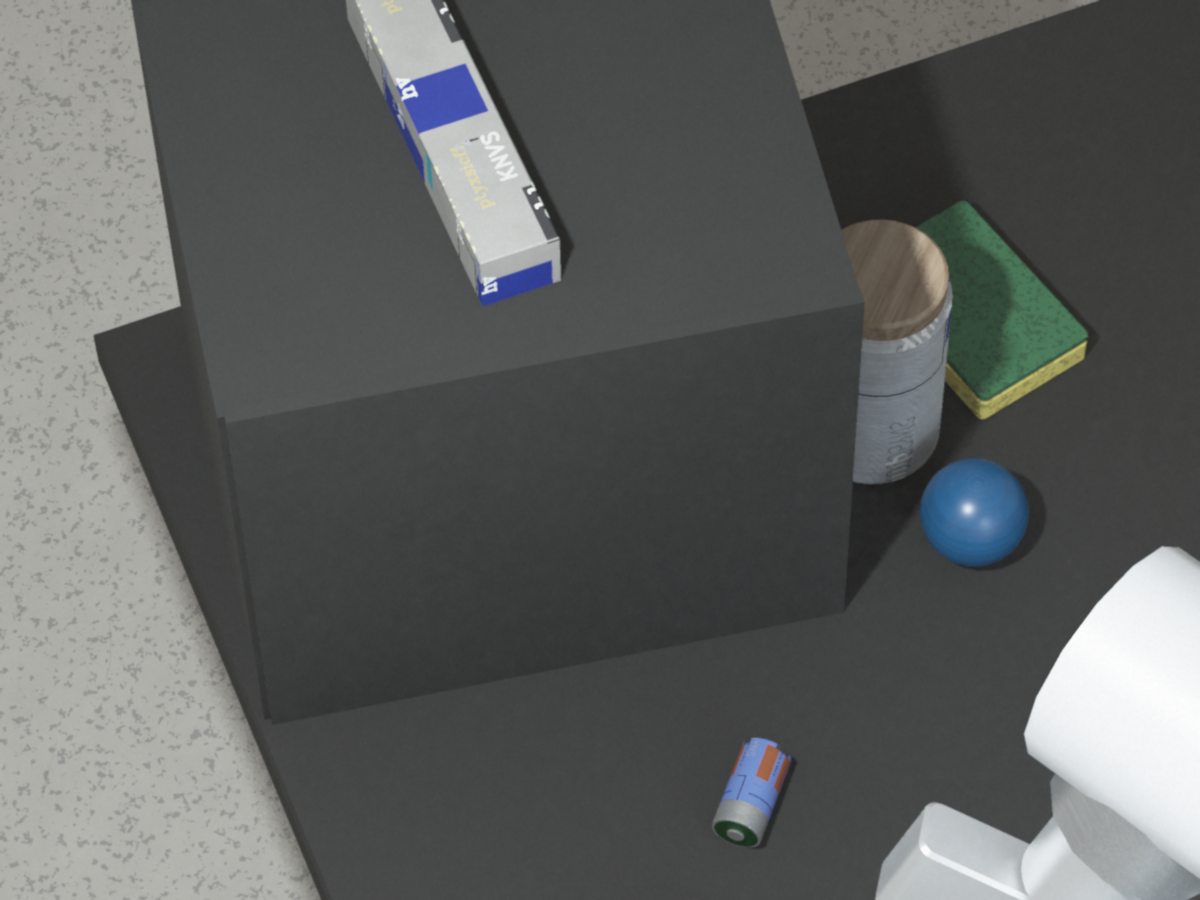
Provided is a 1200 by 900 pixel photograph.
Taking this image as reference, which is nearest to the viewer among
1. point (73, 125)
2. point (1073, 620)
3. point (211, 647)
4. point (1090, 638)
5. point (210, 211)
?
point (1090, 638)

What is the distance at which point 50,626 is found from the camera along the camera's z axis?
9.773 feet

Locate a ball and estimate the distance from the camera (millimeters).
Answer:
(974,512), 2247 millimeters

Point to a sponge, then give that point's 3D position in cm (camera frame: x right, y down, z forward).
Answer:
(998, 316), at (21.5, -7.2, 234.9)

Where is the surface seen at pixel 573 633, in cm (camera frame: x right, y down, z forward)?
(-1.4, 9.4, 223.4)

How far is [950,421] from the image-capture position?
2.341 metres

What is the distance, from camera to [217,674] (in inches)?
116.40

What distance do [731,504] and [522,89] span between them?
233 millimetres

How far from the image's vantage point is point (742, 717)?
2.243 meters

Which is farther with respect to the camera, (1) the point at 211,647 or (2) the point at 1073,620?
(1) the point at 211,647

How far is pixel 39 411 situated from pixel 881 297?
1026 mm

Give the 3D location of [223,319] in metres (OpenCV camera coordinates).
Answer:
(-0.177, -0.061, 2.039)

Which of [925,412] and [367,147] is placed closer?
[367,147]

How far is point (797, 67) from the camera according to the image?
323.4 cm

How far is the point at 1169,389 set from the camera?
2.351 metres

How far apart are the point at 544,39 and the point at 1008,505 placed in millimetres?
354

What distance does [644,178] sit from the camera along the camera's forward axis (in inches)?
81.90

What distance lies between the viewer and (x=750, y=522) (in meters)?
2.181

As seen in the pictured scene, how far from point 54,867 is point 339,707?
68.8 cm
